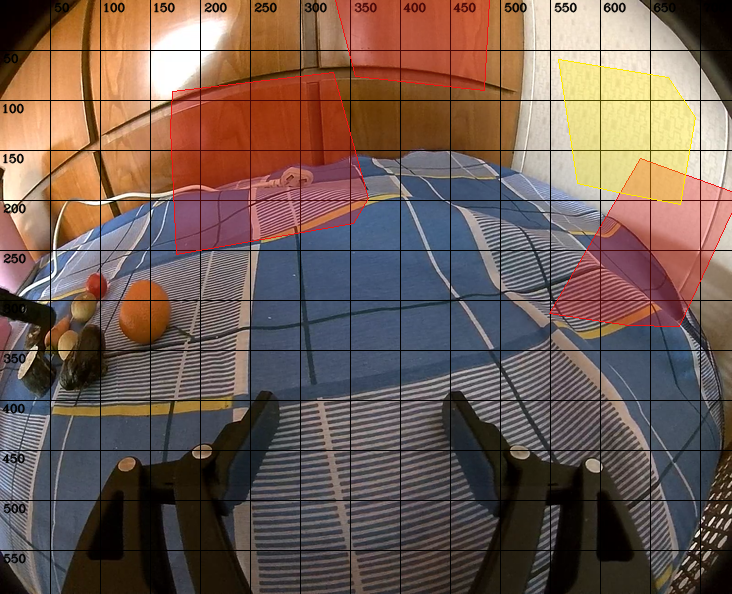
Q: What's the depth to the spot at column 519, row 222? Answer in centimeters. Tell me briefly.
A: It's about 25.7 centimeters away.
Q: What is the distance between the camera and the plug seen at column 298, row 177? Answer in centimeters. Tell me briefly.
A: Close to 29.1 centimeters.
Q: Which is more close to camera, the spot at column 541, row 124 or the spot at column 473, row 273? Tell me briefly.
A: The spot at column 473, row 273 is nearer the lens.
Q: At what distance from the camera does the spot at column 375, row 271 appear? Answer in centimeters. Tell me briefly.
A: The camera is 19.1 centimeters from the spot at column 375, row 271.
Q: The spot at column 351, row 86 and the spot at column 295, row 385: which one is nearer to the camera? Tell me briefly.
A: The spot at column 295, row 385 is closer.
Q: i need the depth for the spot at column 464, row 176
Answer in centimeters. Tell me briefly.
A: I'd estimate 35.0 centimeters.
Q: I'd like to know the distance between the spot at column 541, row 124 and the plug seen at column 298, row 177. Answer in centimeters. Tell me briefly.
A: Approximately 44.9 centimeters.
